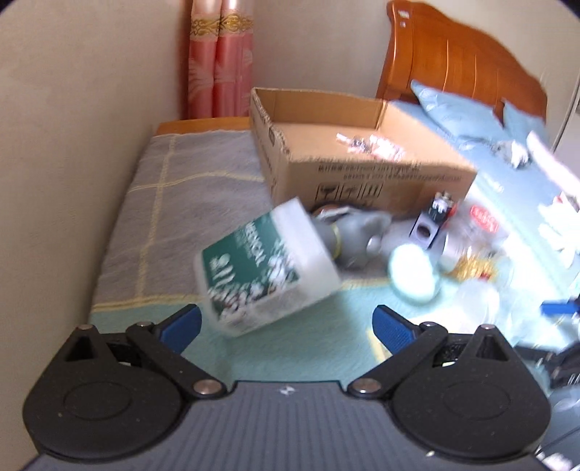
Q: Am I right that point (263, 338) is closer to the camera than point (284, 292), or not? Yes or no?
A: no
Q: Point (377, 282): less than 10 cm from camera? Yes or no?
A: no
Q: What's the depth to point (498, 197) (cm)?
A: 64.4 cm
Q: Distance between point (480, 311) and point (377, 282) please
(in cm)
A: 9.6 cm
